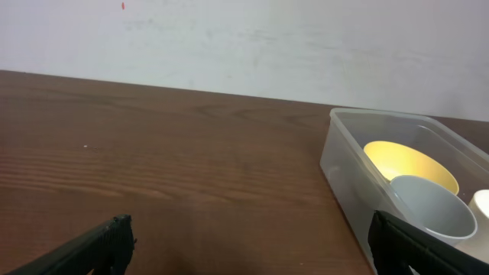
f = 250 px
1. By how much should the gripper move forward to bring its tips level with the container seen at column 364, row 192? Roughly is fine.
~6 in
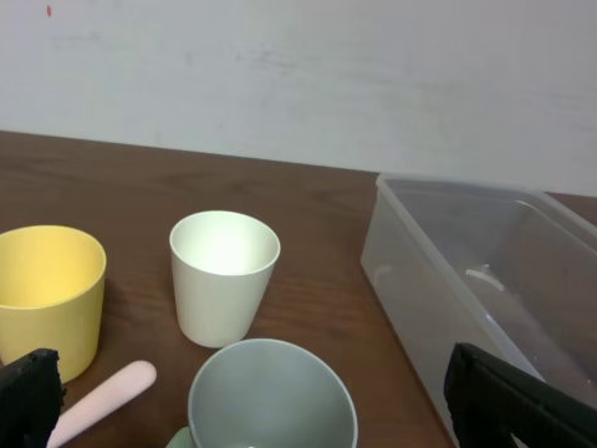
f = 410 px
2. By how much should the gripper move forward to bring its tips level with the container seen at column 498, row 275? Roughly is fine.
~12 in
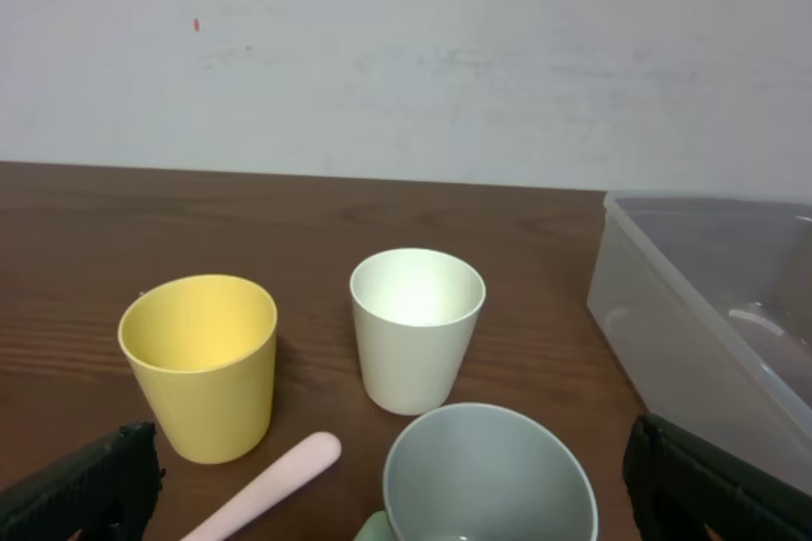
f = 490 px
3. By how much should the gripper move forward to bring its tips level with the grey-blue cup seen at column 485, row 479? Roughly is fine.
~3 in
